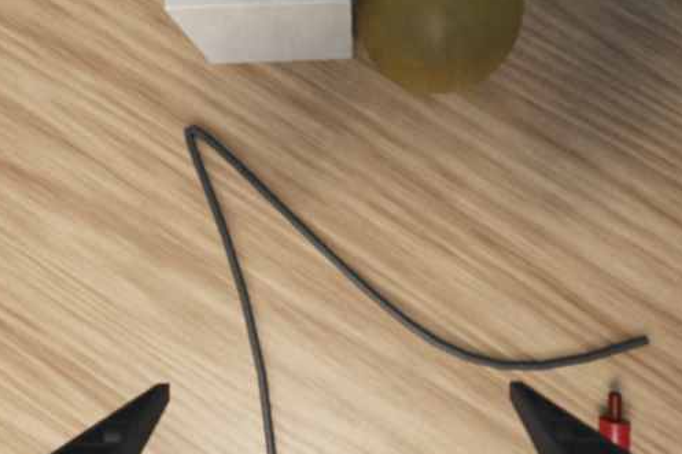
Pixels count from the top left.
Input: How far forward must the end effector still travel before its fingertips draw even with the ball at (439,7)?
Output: 4.1 cm
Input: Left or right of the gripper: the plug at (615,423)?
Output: right
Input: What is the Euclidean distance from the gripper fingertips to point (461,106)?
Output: 14.0 cm
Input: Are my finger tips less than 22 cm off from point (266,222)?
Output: yes
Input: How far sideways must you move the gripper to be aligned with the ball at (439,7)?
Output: right 3.4 cm
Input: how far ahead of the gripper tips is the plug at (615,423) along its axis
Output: 5.9 cm
